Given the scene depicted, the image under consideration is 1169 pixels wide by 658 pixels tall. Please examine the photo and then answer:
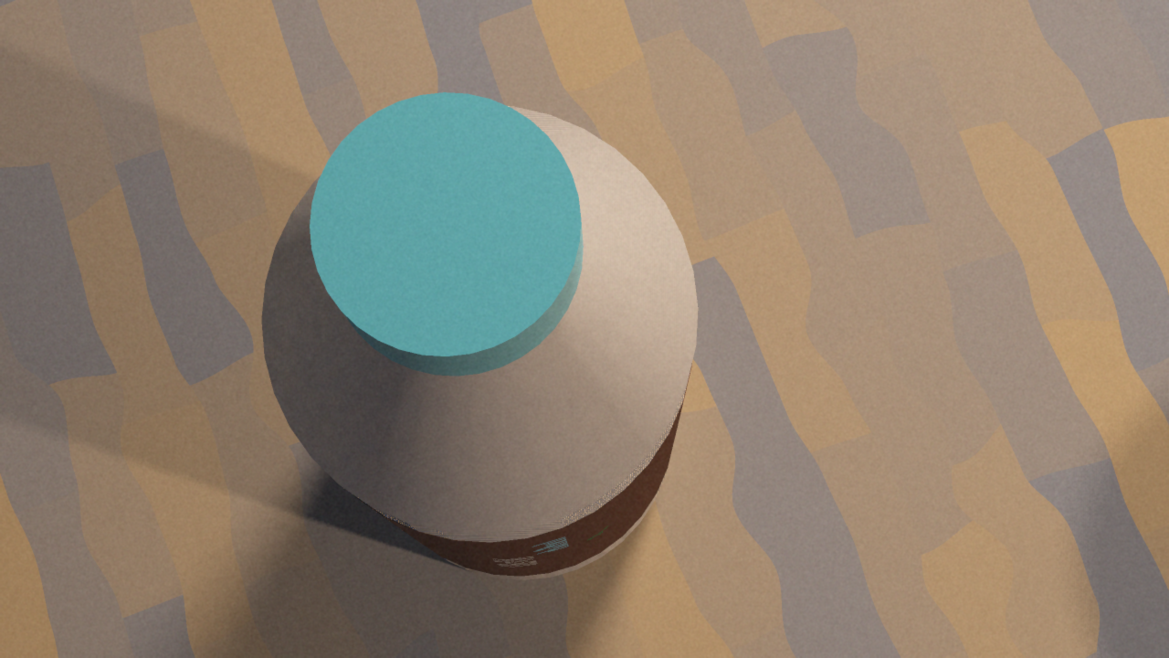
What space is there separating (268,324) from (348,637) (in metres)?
0.12

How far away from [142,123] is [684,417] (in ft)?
0.42

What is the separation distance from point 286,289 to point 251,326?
0.13 metres

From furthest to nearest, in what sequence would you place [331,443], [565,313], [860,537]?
[860,537]
[331,443]
[565,313]

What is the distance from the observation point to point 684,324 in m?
0.24

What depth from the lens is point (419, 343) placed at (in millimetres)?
197

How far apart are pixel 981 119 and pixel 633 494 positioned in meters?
0.14

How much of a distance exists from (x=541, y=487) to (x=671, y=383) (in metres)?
0.02

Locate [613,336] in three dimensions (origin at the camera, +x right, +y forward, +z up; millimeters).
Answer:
(4, 228, -1)

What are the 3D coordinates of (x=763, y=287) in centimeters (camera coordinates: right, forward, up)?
(3.6, 36.8, 0.8)

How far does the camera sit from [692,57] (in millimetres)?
377

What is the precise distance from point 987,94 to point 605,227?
0.559 feet

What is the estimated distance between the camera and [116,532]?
1.182 ft

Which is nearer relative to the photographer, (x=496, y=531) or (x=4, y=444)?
(x=496, y=531)

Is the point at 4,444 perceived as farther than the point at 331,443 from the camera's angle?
Yes

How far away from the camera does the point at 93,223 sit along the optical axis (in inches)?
14.67

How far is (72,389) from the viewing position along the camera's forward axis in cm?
36.6

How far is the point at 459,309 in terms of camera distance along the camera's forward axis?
198 millimetres

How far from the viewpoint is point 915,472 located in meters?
0.36

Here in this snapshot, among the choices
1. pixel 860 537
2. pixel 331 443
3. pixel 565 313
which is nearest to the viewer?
pixel 565 313

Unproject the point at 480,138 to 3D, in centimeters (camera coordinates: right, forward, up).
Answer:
(-1.2, 20.1, 2.1)

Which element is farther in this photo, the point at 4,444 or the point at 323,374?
the point at 4,444

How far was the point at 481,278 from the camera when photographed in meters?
0.20
